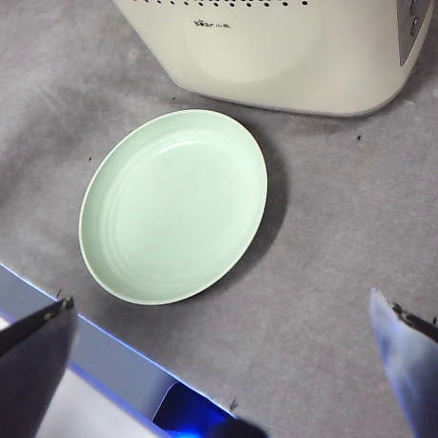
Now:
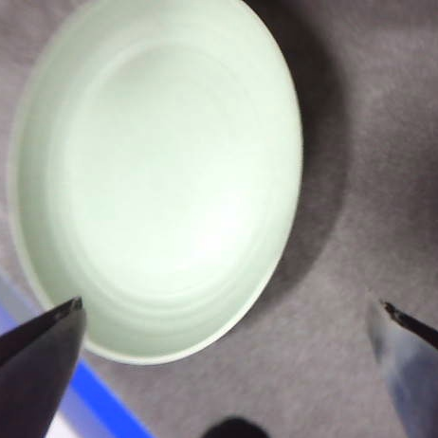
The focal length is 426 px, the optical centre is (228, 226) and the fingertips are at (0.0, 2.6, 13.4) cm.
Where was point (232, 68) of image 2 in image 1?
[228, 155]
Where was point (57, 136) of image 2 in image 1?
[112, 195]
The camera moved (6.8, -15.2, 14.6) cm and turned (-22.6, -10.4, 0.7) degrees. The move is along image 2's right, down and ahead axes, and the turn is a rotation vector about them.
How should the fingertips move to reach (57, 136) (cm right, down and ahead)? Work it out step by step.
Match in image 1: (112, 195)
Lens distortion: small
Without the rotation = (112, 195) rotated by (22.6, 10.4, -0.7) degrees = (183, 16)
Parallax in x = 183 - 57 = 126 px
Pixels from centre = 183 - 228 = -45 px
Depth = (focal length * move right - pixels from centre * move ahead) / parallax = (426 * 6.8 - (-45) * 14.6) / 126 = (2896.8 - (-657)) / 126 = 3553.8 / 126 = 28.2 cm
Right of the camera = (x - centre x) * depth / focal length = (57 - 228) * 28.2 / 426 = -11.3 cm
Down from the camera = (y - centre y) * depth / focal length = (136 - 226) * 28.2 / 426 = -6.0 cm
Offset = (right, down, depth) - fingertips = (-11.3, -6.0, 28.2) - (0.0, 2.6, 13.4) = (-11.3, -8.6, 14.8) cm
Would closing now pinch that exact spot? no
